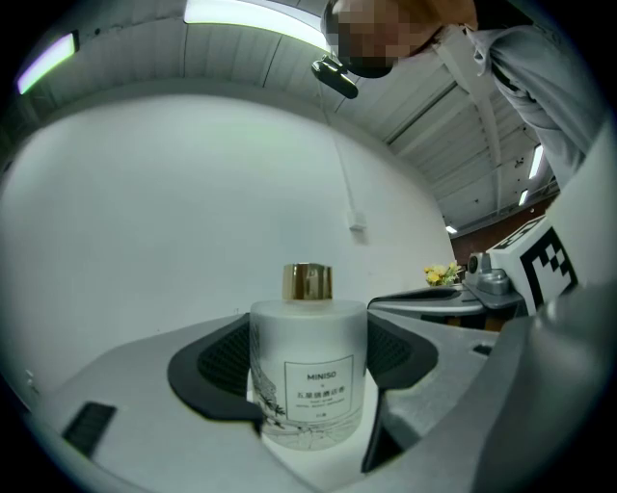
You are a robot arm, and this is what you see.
quick check: the surface at x=235, y=240 or the surface at x=203, y=272 closer to cam? The surface at x=203, y=272
What is the Euclidean distance between the surface at x=259, y=190 and the surface at x=260, y=213? In millimeters, please. 102 mm
Which has the larger distance to the camera, the surface at x=381, y=225 or the surface at x=249, y=246? The surface at x=381, y=225
Estimate how far from the lens the surface at x=260, y=213 is. In millimeters, please. 496 mm
depth from camera for the surface at x=259, y=190
In millimeters, please. 520 mm
Tell me the distance from the camera to the surface at x=265, y=119. In millimeters, please. 658 mm
How far does the surface at x=381, y=225 sit from the surface at x=203, y=272? In millimeters, please. 835 mm
